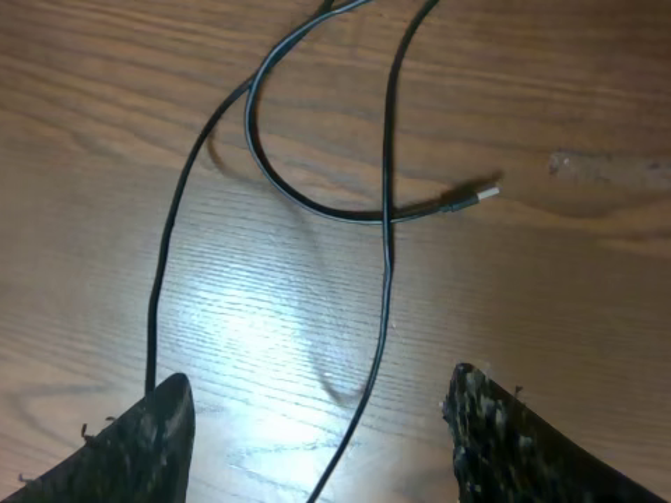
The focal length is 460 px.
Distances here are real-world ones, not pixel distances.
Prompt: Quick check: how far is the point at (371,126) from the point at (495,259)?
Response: ~11.7 cm

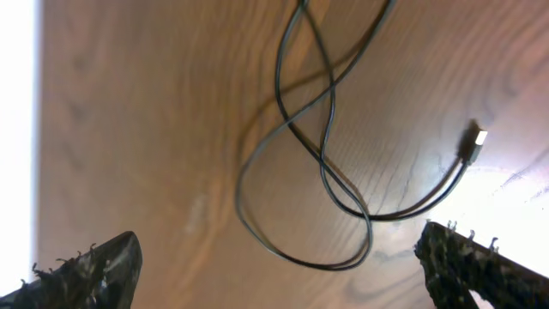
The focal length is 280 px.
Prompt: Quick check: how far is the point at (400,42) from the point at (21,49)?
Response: ~46.9 cm

